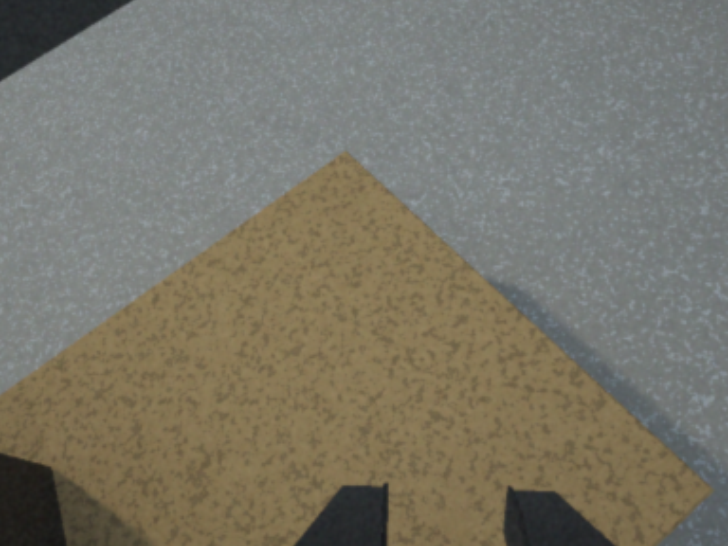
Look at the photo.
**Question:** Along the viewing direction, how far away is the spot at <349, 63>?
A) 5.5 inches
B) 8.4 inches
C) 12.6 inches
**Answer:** C

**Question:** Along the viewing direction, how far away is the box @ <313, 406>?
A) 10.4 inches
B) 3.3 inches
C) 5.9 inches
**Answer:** C

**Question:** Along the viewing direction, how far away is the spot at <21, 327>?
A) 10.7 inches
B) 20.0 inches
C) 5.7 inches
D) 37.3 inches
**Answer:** A

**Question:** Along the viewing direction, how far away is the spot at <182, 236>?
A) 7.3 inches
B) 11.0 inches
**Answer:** B

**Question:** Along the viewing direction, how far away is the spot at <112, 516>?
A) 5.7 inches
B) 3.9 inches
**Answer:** A

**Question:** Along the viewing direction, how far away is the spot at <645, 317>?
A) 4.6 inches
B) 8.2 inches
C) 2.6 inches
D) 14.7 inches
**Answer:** B

